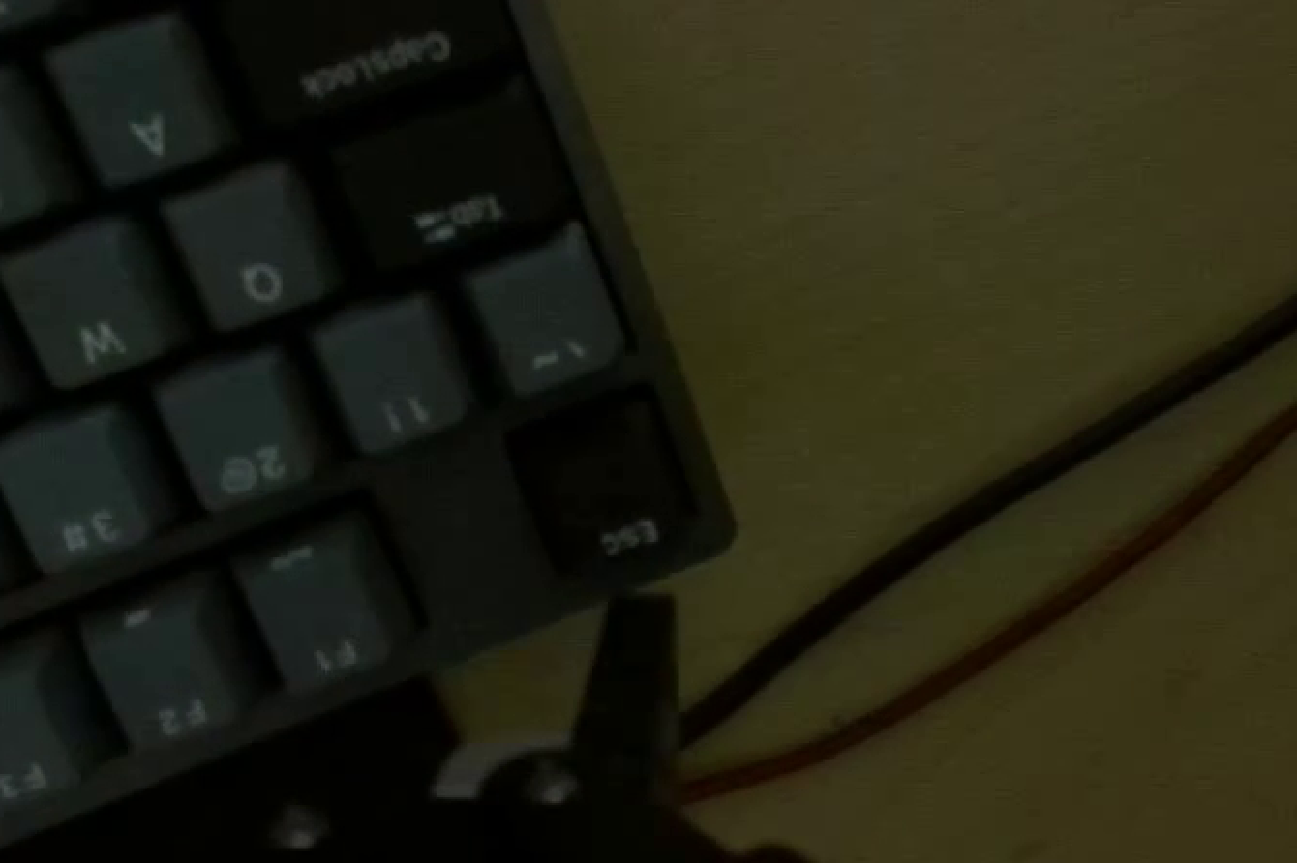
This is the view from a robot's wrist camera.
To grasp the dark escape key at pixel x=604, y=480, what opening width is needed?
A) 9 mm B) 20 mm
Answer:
B
